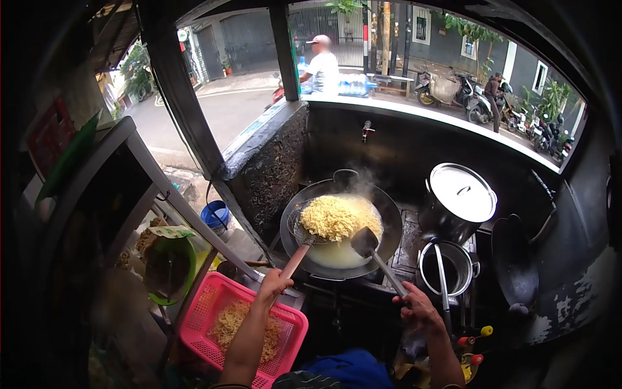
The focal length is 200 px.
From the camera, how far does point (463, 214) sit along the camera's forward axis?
602 millimetres

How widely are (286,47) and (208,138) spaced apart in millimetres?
525

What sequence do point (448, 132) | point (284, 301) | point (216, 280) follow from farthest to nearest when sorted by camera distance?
point (448, 132) → point (284, 301) → point (216, 280)

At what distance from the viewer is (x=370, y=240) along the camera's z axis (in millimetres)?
702

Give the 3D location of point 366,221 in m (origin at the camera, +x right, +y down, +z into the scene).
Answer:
(0.199, 0.083, 0.807)

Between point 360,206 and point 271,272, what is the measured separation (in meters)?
0.482

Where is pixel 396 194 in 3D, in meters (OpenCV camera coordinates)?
(0.365, -0.033, 0.889)

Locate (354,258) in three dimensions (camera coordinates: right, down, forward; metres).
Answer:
(0.131, 0.204, 0.691)

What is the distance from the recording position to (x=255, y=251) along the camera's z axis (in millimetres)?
1652

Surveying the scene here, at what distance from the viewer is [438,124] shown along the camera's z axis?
87.0cm

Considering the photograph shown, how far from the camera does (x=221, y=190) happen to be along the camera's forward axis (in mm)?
626

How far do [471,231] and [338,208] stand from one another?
60.3cm

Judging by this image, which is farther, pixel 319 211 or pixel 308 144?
pixel 308 144

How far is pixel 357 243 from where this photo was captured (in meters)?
0.710

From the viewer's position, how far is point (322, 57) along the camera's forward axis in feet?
5.885

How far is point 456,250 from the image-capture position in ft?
1.949

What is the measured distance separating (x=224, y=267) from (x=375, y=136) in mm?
889

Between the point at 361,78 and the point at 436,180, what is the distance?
1.750 m

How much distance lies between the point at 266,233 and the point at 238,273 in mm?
209

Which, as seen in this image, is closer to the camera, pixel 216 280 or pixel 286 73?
pixel 216 280

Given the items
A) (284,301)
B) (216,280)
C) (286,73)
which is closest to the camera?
(216,280)

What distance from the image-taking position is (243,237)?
1788mm
